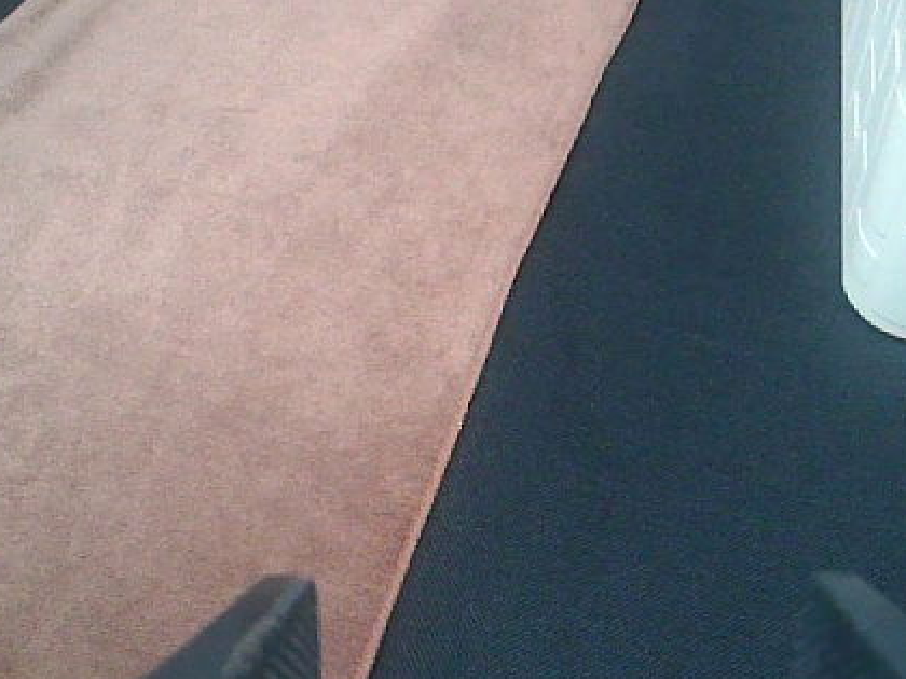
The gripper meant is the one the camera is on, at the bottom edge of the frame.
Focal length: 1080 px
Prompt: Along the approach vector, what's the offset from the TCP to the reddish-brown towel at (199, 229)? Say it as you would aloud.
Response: three hundred ninety-nine millimetres

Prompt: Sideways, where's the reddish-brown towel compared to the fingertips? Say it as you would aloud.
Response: left by one hundred fifty-nine millimetres

